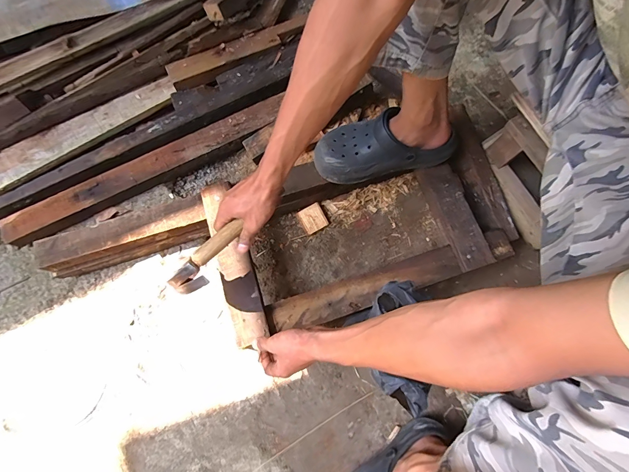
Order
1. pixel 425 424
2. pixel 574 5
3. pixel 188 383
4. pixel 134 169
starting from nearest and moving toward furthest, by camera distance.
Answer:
1. pixel 574 5
2. pixel 425 424
3. pixel 188 383
4. pixel 134 169

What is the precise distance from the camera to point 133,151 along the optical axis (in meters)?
0.73

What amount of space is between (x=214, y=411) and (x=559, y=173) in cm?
69.3

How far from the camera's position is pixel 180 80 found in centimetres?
78.2

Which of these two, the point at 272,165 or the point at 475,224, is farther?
the point at 475,224

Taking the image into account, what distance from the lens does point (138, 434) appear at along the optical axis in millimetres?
617

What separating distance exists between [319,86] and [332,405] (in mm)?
572

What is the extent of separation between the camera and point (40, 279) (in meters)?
0.70

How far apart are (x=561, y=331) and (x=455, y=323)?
0.268 ft

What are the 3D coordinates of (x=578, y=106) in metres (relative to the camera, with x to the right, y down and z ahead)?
(0.311, -0.153, 0.382)

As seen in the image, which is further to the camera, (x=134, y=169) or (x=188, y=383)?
(x=134, y=169)

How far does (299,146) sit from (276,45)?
55.7cm

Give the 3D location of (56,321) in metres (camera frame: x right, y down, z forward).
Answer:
(-0.538, 0.178, 0.678)

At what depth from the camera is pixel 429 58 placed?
17.95 inches

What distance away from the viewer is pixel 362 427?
2.048ft

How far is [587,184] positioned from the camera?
38.4 centimetres

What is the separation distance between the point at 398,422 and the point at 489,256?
1.185ft

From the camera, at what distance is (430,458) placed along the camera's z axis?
47.8cm

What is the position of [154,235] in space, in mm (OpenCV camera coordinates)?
(-320, -1, 651)

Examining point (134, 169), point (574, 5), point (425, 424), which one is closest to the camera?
point (574, 5)

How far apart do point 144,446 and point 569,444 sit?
67.8 cm

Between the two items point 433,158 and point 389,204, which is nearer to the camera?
point 433,158

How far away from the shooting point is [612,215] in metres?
0.33
